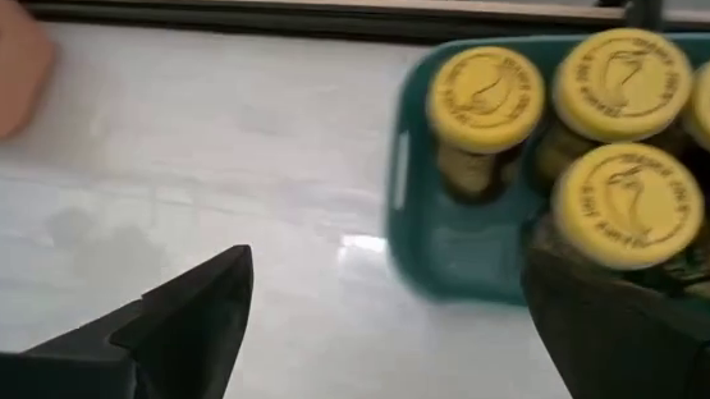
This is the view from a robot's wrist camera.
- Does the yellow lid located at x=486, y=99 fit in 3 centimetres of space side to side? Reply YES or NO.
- NO.
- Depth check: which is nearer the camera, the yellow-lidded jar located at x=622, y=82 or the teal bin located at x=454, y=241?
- The yellow-lidded jar.
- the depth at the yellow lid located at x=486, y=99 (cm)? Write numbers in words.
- Nineteen centimetres.
